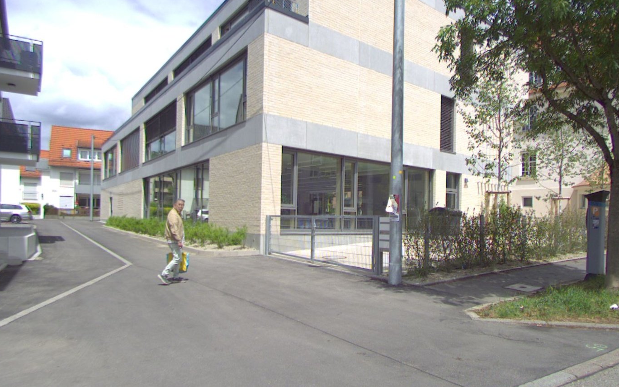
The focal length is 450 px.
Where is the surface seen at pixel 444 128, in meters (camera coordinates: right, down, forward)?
(6.67, -3.09, 22.57)

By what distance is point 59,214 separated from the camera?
4949 centimetres

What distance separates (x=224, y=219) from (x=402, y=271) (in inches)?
353

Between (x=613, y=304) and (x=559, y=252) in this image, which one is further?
(x=559, y=252)

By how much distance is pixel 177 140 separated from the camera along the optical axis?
75.7 ft

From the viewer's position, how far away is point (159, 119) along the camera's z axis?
26.9m

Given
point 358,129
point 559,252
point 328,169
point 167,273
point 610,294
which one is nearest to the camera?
point 610,294

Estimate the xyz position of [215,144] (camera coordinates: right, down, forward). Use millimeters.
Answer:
(-3860, -1940, 18489)

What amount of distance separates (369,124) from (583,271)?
9560 mm

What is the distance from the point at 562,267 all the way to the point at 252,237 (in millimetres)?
9241

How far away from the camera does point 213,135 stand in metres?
18.8

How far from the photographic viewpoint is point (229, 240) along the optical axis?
50.9ft

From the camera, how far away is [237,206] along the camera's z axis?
54.2 feet

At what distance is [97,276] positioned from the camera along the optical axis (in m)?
9.97

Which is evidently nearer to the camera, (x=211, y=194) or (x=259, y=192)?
(x=259, y=192)

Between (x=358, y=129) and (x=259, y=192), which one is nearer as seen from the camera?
(x=259, y=192)

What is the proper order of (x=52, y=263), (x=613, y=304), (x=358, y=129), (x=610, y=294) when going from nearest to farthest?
(x=613, y=304), (x=610, y=294), (x=52, y=263), (x=358, y=129)

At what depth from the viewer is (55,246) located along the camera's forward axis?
16.6m

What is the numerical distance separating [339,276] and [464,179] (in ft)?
49.8

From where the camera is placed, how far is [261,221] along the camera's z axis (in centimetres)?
1483

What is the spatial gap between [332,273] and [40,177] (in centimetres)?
5427

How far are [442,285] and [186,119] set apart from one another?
1714 centimetres

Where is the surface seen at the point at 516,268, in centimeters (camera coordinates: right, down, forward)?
(516, 181, 1127)
